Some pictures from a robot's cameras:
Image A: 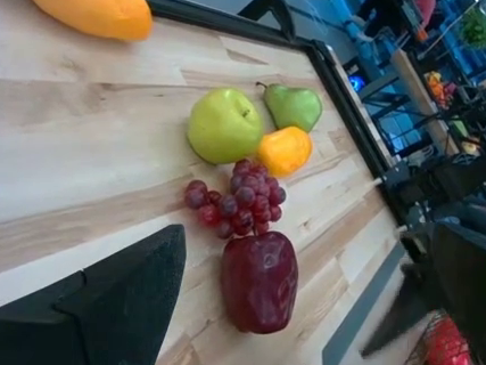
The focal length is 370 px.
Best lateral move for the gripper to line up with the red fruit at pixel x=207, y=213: left.
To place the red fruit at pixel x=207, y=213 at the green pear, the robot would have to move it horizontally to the right in the image.
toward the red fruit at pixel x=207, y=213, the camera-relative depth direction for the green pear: closer
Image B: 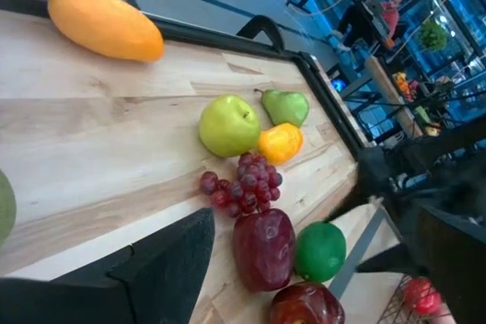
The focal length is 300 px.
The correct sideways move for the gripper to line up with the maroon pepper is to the left.
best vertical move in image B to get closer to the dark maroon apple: down
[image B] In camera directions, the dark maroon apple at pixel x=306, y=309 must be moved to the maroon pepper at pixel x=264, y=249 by 4 cm to the left, 6 cm up and 1 cm forward.
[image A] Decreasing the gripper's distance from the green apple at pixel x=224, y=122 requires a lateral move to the left.
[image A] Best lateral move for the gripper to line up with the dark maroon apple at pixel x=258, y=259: left.
